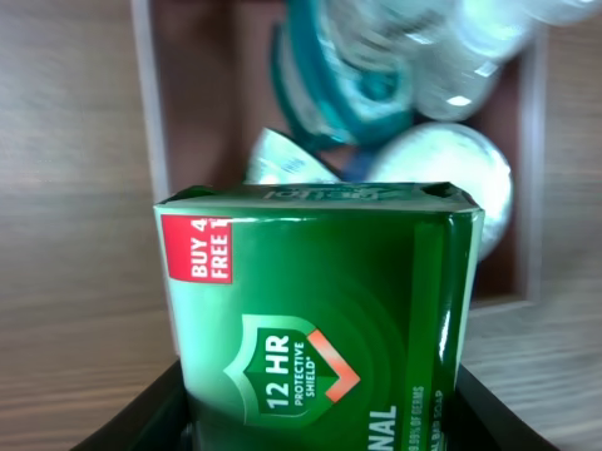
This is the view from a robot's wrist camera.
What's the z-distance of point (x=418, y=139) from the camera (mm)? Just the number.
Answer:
205
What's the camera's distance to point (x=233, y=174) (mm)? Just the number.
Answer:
271
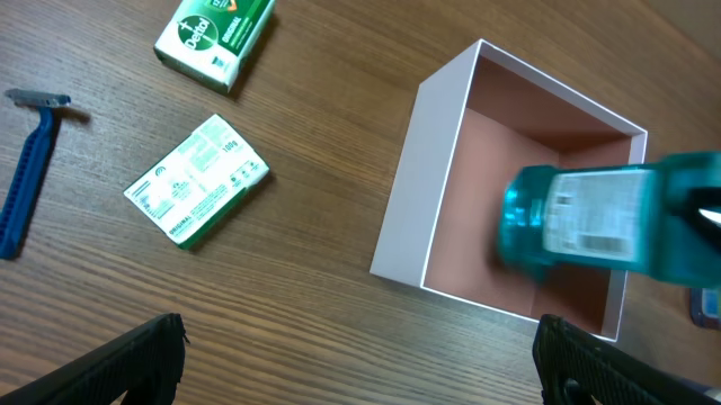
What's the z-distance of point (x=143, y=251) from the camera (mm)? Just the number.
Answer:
266
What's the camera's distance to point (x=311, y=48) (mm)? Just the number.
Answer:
322
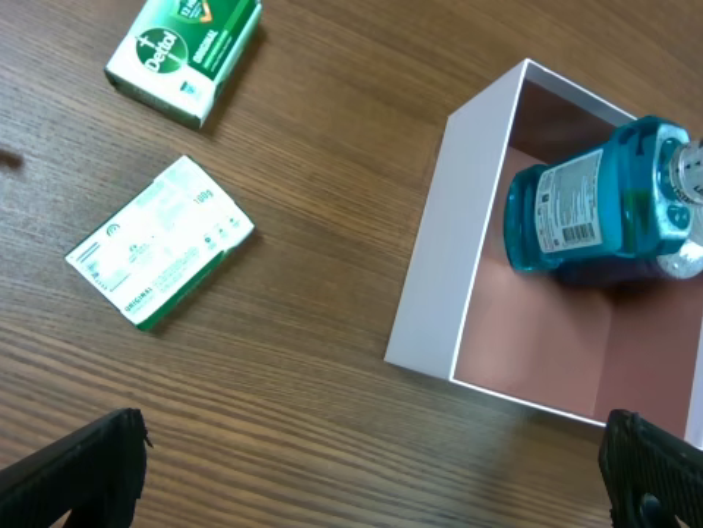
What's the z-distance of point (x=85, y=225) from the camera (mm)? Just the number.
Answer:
278
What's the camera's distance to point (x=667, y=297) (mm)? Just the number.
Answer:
340
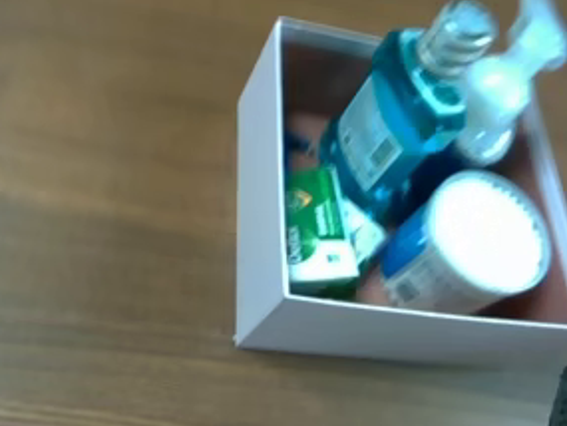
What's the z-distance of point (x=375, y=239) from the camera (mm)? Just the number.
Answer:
434
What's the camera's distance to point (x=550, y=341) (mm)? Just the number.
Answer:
394
